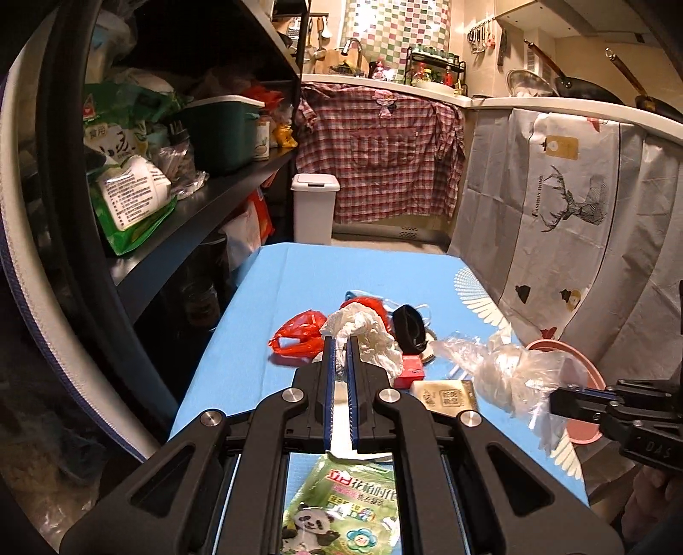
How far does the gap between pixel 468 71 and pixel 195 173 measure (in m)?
1.815

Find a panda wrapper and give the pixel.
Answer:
(342, 508)

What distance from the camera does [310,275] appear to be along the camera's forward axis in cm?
47.4

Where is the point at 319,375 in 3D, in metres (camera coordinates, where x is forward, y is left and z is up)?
(0.093, 0.008, -0.036)

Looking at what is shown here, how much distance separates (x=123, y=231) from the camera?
18.6 cm

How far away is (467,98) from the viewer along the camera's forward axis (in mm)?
995

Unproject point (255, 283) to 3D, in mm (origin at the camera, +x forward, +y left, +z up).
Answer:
(437, 149, -9)

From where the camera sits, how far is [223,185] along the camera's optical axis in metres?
0.400

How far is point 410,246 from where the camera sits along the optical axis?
54.64 inches

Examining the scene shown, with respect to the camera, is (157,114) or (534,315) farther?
(534,315)

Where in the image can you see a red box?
(409, 367)

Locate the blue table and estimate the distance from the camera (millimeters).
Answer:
(265, 308), 385 millimeters

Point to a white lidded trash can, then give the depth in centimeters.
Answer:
(314, 205), 103.9 centimeters

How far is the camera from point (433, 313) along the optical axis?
0.413 metres

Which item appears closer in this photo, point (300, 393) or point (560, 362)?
point (300, 393)

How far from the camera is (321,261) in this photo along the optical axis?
520 mm

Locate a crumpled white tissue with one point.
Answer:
[362,337]

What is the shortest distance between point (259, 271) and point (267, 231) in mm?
509

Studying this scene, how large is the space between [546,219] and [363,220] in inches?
34.55

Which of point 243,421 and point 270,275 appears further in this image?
point 270,275

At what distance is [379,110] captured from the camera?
101.8 centimetres

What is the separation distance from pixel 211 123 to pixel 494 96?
4.722 ft
